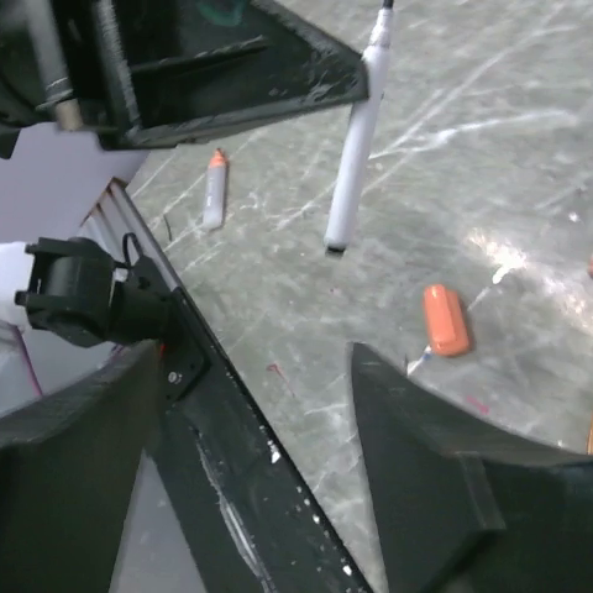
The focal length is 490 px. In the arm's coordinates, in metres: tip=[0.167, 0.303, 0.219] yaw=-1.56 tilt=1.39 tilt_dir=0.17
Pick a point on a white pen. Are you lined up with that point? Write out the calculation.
White pen: at (376, 56)
Going straight down, the gripper lands at: (490, 440)
Gap right in the picture ≈ 0.053 m, ignoring height (the point only appears left of the landing spot because of the viewpoint)
Gap up in the picture ≈ 0.088 m
Picture right, in the arm's axes = (cos(yaw), sin(yaw)) = (cos(-1.56), sin(-1.56)) = (0.011, -1.000)
Picture up, in the arm's axes = (-sin(yaw), cos(yaw)) = (1.000, 0.011)
Move = gap right · picture right + gap up · picture up = 0.053 · (0.011, -1.000) + 0.088 · (1.000, 0.011) = (0.089, -0.052) m
Target = tip + move = (0.167, 0.303) + (0.089, -0.052) = (0.256, 0.251) m
Distance to move = √(0.089² + (-0.052)²) = 0.103 m
Lined up (within 0.02 m)? 0.103 ≥ 0.02, so no
